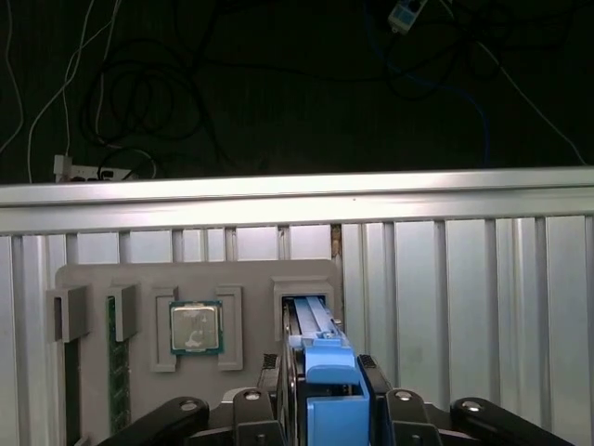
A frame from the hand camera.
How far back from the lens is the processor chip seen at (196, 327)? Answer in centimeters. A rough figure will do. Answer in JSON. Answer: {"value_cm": 26}
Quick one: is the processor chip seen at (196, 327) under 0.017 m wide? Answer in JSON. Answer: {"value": false}
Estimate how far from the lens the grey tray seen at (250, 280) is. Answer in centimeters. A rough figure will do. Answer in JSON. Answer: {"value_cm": 27}
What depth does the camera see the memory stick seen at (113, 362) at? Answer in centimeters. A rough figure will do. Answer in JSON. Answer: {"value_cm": 24}
